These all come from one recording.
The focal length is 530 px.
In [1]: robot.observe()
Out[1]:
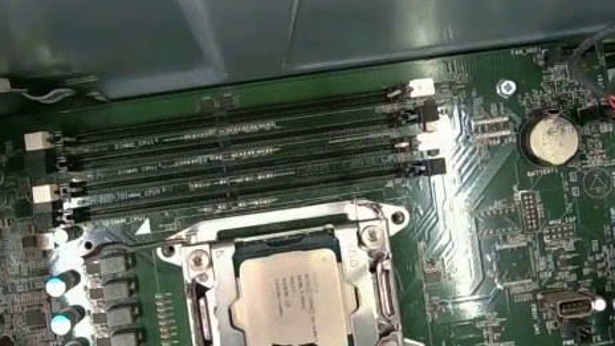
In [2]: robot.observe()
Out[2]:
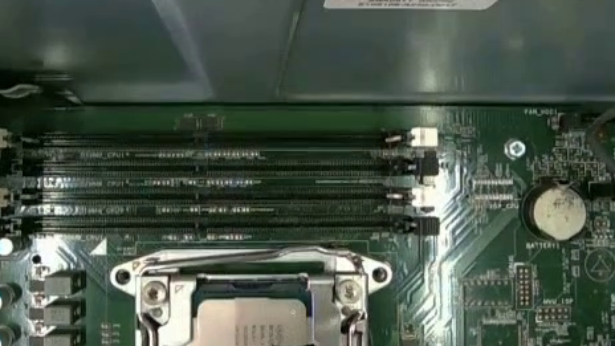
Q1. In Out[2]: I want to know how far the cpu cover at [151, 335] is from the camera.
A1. 18.6 cm.

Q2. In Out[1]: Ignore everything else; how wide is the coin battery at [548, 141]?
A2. 2.5 cm.

